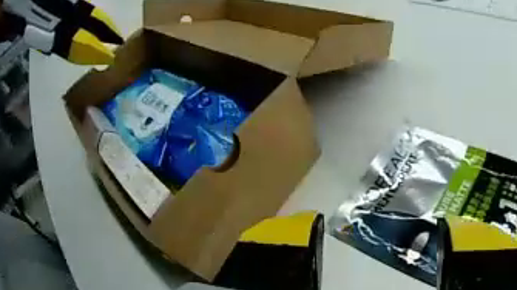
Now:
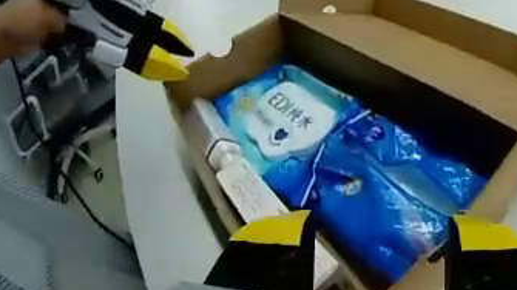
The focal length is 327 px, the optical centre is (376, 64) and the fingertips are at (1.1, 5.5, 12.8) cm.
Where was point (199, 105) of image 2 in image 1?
[91, 111]
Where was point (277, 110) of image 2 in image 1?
[146, 105]
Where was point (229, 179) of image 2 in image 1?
[107, 153]
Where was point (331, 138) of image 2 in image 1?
[177, 112]
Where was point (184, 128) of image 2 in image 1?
[81, 134]
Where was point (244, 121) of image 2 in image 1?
[125, 120]
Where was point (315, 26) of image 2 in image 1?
[170, 33]
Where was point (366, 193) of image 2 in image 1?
[197, 145]
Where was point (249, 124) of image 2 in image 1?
[128, 121]
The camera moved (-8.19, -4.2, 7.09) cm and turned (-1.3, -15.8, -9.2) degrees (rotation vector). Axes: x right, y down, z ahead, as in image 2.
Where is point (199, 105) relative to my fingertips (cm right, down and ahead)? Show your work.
Match in image 1: (91, 111)
Lens distortion: too large to triangulate
Estimated depth ~ 29.5 cm
Right of the camera ~ -17.9 cm
Down from the camera ~ 4.2 cm
From the fingertips = (right, down, depth) - fingertips = (-17.9, 4.2, 29.5) - (1.1, 5.5, 12.8) = (-19.0, -1.3, 16.7) cm
Between the fingers? no
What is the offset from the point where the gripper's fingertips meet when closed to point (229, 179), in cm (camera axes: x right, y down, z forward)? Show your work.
Match in image 1: (107, 153)
Lens distortion: significant, but it mostly cancels in the depth
With the camera's turn undone = (107, 153) rotated by (1.3, 15.8, 9.2) degrees = (225, 101)
Parallax in y = 101 - 179 = -78 px
Pixels from centre = 101 - 64 = 37 px
Depth = (focal length * move down - pixels from centre * move ahead) / parallax = (327 * (-4.2) - 37 * 7.09) / (-78) = (-1373.4 - 262.33) / (-78) = -1635.73 / (-78) = 21.0 cm
Right of the camera ~ -10.8 cm
Down from the camera ~ 8.4 cm
From the fingertips = (right, down, depth) - fingertips = (-10.8, 8.4, 21.0) - (1.1, 5.5, 12.8) = (-11.9, 2.9, 8.2) cm
Between the fingers? no
